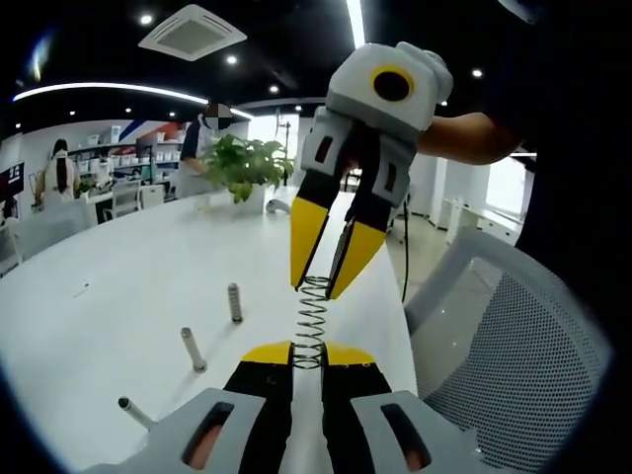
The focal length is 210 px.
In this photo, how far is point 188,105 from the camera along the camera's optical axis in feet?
12.01

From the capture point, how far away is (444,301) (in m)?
0.25

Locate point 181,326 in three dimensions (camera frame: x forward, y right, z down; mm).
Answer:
(222, -174, 107)

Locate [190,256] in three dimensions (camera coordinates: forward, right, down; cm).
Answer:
(41.5, -27.9, 2.4)

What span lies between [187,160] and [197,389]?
1.48 meters

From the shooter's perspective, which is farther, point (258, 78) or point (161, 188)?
point (258, 78)

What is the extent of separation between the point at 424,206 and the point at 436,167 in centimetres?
108.7

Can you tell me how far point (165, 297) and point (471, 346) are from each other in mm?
436

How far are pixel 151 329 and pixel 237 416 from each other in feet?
0.83

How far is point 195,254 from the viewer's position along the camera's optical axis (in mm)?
429

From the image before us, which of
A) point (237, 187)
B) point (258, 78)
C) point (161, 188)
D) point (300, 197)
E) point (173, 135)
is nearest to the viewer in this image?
point (300, 197)

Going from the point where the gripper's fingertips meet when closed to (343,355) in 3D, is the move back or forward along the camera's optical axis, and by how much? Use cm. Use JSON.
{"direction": "back", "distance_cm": 3.2}

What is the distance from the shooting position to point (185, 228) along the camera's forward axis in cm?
59.8

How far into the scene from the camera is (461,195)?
386.1 centimetres

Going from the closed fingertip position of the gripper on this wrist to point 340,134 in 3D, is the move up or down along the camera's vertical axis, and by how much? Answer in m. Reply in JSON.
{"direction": "up", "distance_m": 0.136}

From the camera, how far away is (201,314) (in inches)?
9.95

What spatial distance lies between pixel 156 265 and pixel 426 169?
545.2 cm

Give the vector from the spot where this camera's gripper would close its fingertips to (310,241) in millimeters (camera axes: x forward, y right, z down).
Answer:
(-6, -5, -61)

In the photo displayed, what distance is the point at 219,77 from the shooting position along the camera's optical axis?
2.87 metres

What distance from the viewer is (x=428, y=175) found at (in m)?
4.42

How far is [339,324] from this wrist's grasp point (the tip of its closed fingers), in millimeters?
162

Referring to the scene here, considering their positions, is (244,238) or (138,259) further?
(244,238)

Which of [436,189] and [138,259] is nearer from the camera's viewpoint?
[138,259]

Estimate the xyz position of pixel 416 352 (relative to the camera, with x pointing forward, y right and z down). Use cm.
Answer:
(25.4, 15.3, 15.8)

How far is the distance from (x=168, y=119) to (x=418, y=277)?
5854 millimetres

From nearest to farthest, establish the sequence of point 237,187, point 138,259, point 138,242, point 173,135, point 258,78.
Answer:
1. point 138,259
2. point 138,242
3. point 237,187
4. point 258,78
5. point 173,135

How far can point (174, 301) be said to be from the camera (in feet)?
0.87
